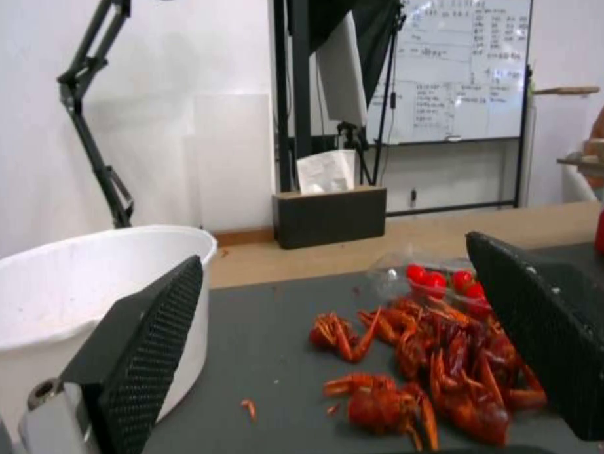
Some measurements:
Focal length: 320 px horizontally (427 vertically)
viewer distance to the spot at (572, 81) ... 112 inches
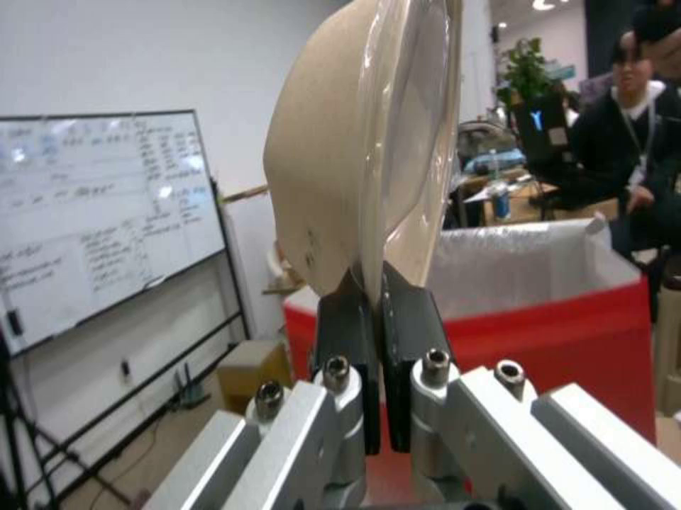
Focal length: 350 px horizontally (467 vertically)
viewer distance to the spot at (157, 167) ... 95 inches
